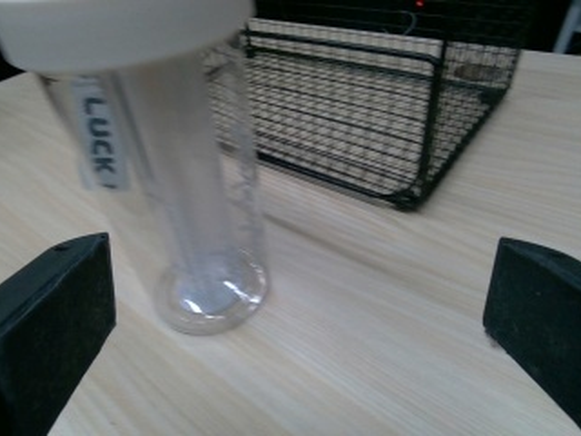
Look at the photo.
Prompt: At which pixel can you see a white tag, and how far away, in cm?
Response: [97, 131], 13.0 centimetres

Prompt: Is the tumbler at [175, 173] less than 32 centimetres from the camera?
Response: Yes

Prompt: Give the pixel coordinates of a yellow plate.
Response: I don't see any yellow plate in this image.

